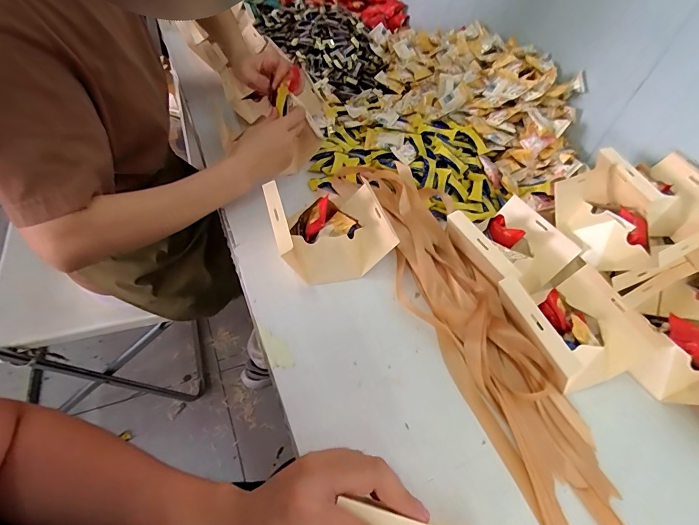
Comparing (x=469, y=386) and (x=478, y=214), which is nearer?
(x=469, y=386)

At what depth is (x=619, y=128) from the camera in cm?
70.0

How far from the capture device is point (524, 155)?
70.7 centimetres

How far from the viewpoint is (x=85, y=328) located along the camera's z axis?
0.72 m

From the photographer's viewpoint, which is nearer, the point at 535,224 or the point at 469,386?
the point at 469,386

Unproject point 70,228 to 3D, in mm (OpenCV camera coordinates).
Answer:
(-303, -37, 417)

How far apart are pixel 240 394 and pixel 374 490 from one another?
2.963ft

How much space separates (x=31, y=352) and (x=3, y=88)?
51.0 centimetres

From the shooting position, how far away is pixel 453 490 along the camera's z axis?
0.37 m

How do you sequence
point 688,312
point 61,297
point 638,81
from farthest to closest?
point 61,297 > point 638,81 > point 688,312

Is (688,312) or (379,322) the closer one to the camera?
(379,322)

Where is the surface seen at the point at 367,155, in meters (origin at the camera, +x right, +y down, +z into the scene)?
(0.033, -0.196, 0.710)

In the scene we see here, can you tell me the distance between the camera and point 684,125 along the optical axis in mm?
633

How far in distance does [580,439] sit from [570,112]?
2.031 ft

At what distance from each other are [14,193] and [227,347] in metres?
0.87

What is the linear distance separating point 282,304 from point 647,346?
431mm

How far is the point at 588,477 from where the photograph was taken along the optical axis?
0.39 m

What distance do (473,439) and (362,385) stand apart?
12.4cm

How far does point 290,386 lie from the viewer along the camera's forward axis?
406 mm

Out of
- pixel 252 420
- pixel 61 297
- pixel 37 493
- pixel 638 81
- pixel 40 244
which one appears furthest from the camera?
pixel 252 420

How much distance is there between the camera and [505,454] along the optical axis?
400 millimetres

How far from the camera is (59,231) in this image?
1.356 feet

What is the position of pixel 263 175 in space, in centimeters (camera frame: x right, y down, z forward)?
(-12.1, -12.3, 54.7)
